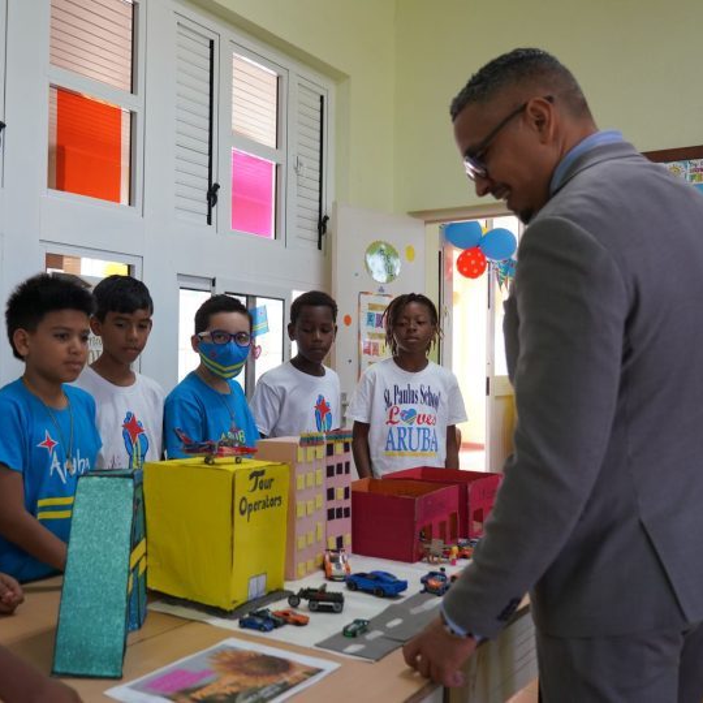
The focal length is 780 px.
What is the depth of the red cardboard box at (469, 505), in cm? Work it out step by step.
Edges: (385, 476), (498, 487)
Actual span ~ 31.9 cm
Span in pixels = sqrt((498 - 385)**2 + (487 - 476)**2) = 114 px
Depth = focal length * actual span / span in pixels = 780 * 31.9 / 114 = 218.3 cm
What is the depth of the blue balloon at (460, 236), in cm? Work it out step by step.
Edges: (443, 234), (483, 234)
Actual span ~ 28.0 cm
Span in pixels = 483 - 443 = 40 px
Depth = focal length * actual span / span in pixels = 780 * 28.0 / 40 = 546.0 cm
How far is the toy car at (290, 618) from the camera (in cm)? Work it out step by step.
Edges: (271, 613), (310, 619)
Actual span ~ 7.2 cm
Span in pixels = sqrt((310 - 271)**2 + (619 - 613)**2) = 39 px
Depth = focal length * actual span / span in pixels = 780 * 7.2 / 39 = 144.0 cm
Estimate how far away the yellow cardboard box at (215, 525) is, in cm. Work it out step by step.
Edges: (219, 459), (220, 610)
Actual span ~ 29.6 cm
Span in pixels = sqrt((220 - 219)**2 + (610 - 459)**2) = 151 px
Depth = focal length * actual span / span in pixels = 780 * 29.6 / 151 = 152.9 cm
